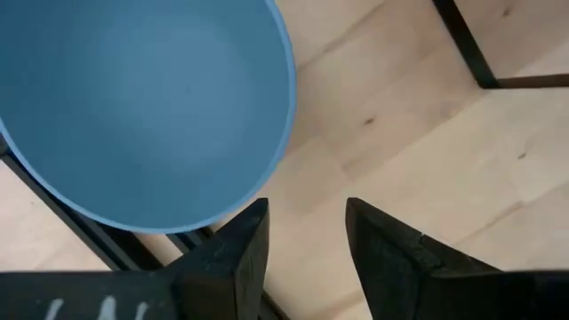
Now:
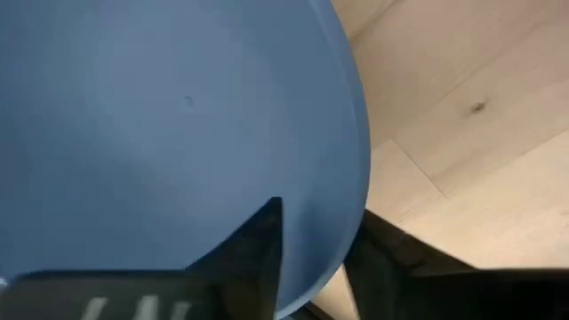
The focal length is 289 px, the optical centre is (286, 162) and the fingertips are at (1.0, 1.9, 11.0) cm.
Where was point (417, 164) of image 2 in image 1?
[335, 155]
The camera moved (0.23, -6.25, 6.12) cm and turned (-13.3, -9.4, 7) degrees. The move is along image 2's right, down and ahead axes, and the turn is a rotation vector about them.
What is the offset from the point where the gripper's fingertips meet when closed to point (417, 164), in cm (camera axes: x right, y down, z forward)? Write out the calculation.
In image 1: (335, 155)
Lens distortion: small
Corrected for the turn = (335, 155) rotated by (13.3, 9.4, -7) degrees = (383, 75)
Shift in y = 75 - 164 = -89 px
Pixels from centre = 75 - 162 = -87 px
Depth = (focal length * move down - pixels from centre * move ahead) / shift = (289 * (-6.25) - (-87) * 6.12) / (-89) = (-1806.25 - (-532.44)) / (-89) = -1273.81 / (-89) = 14.3 cm
Right of the camera = (x - centre x) * depth / focal length = (417 - 286) * 14.3 / 289 = 6.5 cm
Down from the camera = (y - centre y) * depth / focal length = (164 - 162) * 14.3 / 289 = 0.1 cm
Offset = (right, down, depth) - fingertips = (6.5, 0.1, 14.3) - (1.0, 1.9, 11.0) = (5.5, -1.8, 3.3) cm
Would the fingertips close on that exact spot? no
